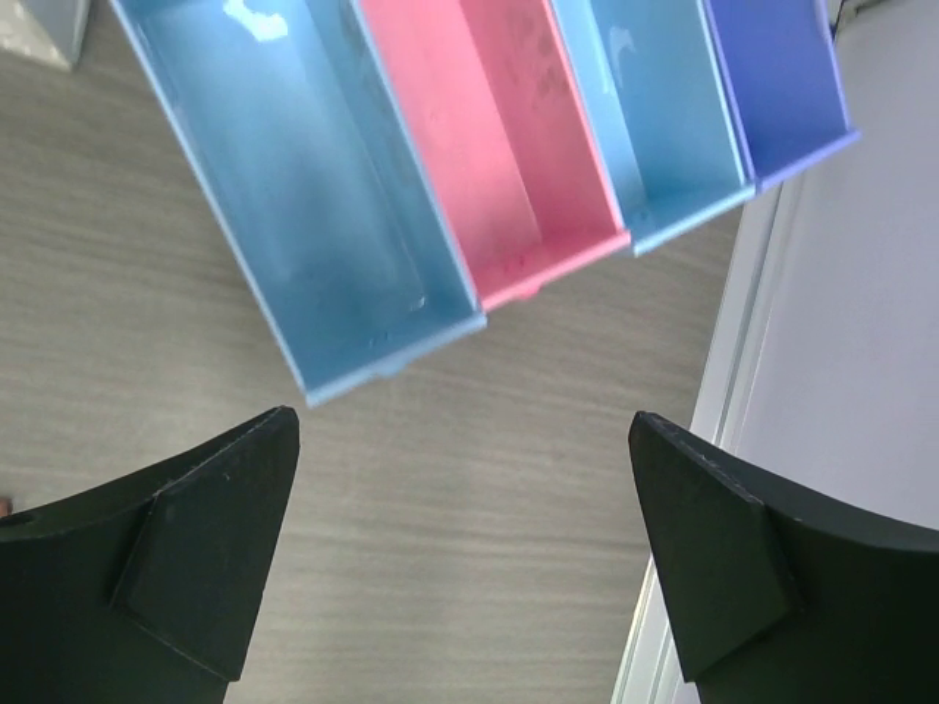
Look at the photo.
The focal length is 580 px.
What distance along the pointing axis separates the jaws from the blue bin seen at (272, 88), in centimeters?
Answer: 17.4 cm
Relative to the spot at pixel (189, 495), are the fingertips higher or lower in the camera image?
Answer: higher
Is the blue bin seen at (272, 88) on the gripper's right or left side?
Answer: left
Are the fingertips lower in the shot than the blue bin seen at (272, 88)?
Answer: yes
